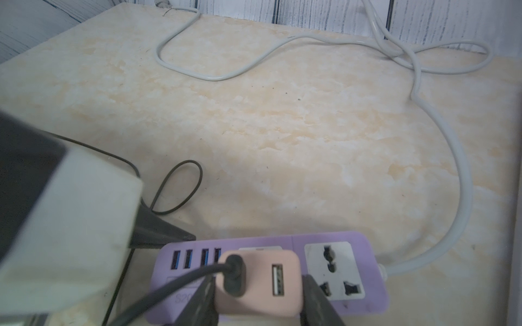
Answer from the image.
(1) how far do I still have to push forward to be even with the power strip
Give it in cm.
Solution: Looks like 2.0 centimeters.
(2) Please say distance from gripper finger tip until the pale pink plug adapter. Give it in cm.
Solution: Approximately 2.4 centimeters.
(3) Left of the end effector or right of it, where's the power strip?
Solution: For the power strip, it's right.
